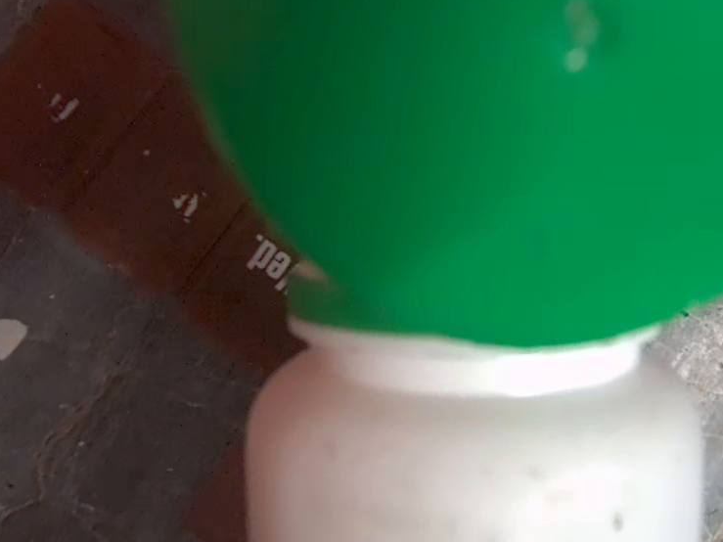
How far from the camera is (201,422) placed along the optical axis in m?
0.17

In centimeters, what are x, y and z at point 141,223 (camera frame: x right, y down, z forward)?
(-4.5, -0.9, 15.2)

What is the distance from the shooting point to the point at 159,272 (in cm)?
15.1

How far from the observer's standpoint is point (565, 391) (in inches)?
2.17

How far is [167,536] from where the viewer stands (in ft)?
0.54

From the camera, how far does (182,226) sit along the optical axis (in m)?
0.15

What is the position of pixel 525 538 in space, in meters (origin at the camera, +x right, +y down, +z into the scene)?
(0.013, 0.020, 0.051)

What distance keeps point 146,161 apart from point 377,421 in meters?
0.11

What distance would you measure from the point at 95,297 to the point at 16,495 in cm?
4.6

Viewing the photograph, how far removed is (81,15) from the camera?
6.28 inches

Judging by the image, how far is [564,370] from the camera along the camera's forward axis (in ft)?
0.18

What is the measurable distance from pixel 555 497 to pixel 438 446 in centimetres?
1.0

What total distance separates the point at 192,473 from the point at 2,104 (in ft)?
0.28

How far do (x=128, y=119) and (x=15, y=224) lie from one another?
43 mm

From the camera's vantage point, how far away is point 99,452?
0.549 feet

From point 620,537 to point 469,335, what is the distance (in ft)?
0.07

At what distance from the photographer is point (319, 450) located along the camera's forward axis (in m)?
0.06

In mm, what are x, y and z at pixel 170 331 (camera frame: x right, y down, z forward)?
(-45, 14, 171)
